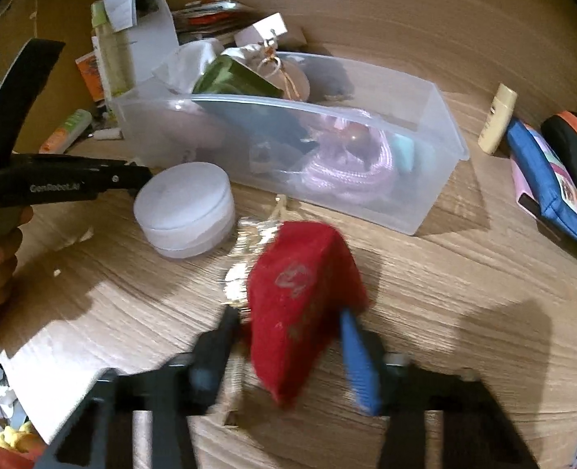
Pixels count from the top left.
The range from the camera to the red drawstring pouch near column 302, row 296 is 3.7 in.
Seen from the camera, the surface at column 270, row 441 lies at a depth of 3.4 in.
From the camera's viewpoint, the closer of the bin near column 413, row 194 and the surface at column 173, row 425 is the surface at column 173, row 425.
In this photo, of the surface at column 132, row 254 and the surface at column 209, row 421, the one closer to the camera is the surface at column 209, row 421.
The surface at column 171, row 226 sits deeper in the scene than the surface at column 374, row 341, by 1.7 in.
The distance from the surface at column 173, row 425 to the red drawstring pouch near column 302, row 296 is 2.5 in.
